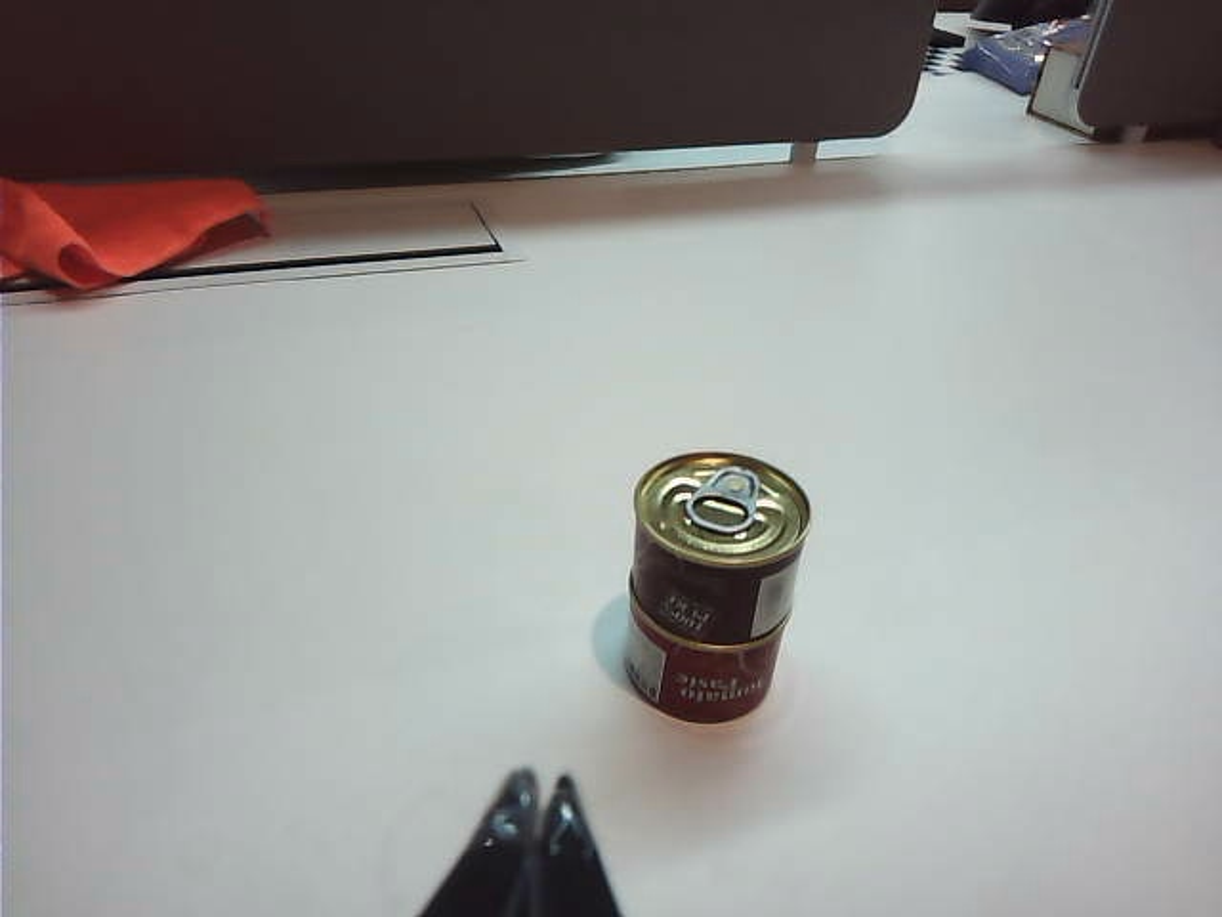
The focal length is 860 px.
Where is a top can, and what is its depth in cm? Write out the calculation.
Position in the image: (715, 507)
Opposite edges: (636, 510), (808, 510)
Span in the image = 808 - 636 = 172 px
Physical span ≈ 5.3 cm
Depth = focal length * physical span / span in the image = 860 * 5.3 / 172 = 26.5 cm
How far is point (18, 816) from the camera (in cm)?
24.3
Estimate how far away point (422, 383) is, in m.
0.444
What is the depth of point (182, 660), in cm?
29.3
